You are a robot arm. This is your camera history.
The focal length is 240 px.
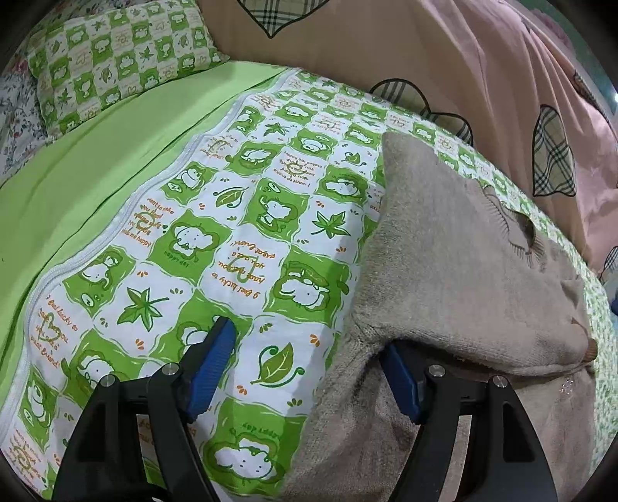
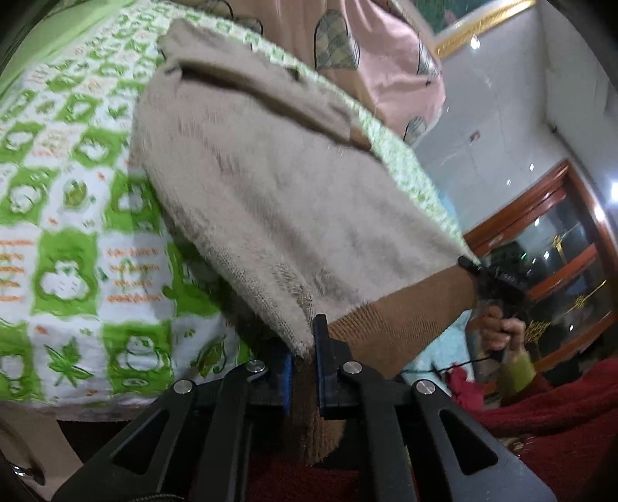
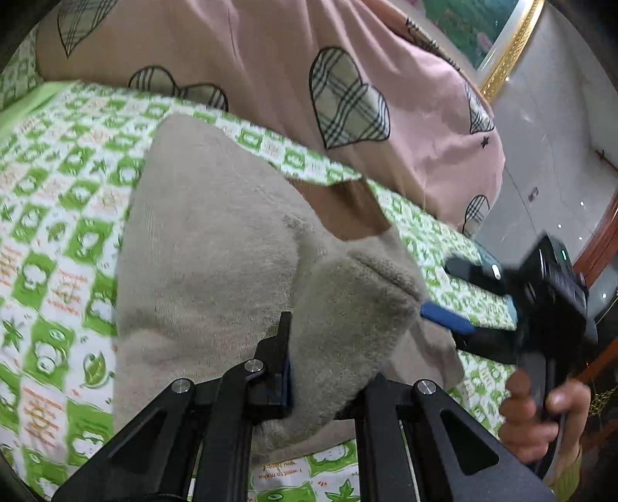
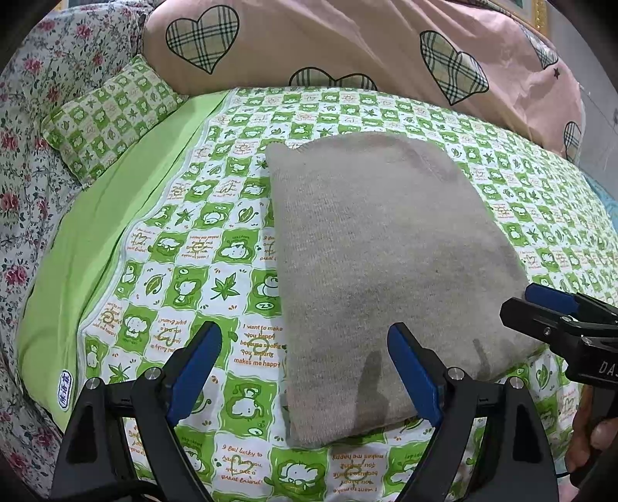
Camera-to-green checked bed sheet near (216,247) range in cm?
around 23.1 cm

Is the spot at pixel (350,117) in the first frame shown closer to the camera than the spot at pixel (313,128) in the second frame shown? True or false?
true

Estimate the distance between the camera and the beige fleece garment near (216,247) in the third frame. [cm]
around 15.2 cm

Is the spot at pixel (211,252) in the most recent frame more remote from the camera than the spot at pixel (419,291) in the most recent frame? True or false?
true

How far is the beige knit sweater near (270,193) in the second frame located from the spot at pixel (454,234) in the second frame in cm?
around 64.5 cm

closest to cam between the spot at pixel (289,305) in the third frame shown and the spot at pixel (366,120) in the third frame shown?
the spot at pixel (289,305) in the third frame shown

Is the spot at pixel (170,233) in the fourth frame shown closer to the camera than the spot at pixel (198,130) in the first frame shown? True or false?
false

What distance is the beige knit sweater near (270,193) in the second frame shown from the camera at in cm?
around 17.6 cm

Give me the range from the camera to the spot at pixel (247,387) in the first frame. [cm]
around 9.6 cm

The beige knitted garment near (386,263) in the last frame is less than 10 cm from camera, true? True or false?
false

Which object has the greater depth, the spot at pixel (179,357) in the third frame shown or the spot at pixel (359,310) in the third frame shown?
the spot at pixel (179,357) in the third frame shown

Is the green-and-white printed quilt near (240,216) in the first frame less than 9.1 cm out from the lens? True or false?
false

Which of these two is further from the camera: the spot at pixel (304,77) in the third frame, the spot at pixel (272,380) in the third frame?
the spot at pixel (304,77) in the third frame

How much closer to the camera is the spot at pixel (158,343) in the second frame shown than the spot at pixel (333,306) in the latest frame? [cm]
4.3 cm

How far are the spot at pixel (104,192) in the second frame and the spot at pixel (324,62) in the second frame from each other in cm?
around 70.2 cm

